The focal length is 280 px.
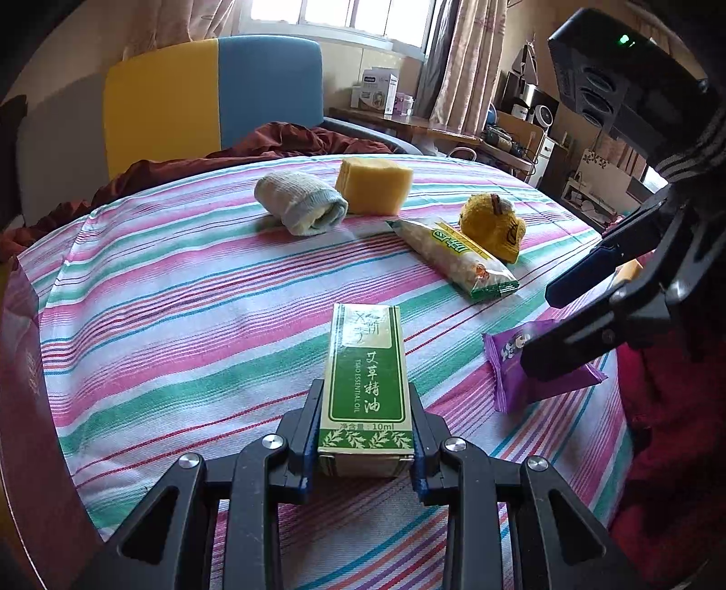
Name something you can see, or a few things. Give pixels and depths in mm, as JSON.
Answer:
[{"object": "striped tablecloth", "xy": [182, 318], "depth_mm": 140}, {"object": "purple packet", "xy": [513, 363], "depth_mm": 125}]

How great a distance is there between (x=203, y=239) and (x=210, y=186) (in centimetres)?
13.4

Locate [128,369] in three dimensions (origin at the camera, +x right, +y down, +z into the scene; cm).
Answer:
(-12.5, 2.8, 10.9)

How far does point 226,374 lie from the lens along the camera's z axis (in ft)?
0.402

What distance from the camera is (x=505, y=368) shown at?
131 millimetres

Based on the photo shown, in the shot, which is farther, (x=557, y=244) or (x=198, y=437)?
(x=557, y=244)

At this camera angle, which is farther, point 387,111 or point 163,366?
point 387,111

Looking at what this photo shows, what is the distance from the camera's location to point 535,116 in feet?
4.902

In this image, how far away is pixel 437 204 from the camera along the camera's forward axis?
0.319 metres

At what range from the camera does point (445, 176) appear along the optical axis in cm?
42.5

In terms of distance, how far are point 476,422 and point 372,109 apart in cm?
133.1

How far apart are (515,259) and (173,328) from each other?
0.271m

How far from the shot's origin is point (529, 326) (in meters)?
0.131

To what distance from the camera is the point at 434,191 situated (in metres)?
0.356

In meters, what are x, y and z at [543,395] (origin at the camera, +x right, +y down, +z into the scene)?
(0.088, 0.038, 0.109)

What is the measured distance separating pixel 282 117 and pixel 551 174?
2.457 m

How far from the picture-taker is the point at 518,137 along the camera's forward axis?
1529 millimetres

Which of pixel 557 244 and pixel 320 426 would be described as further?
pixel 557 244
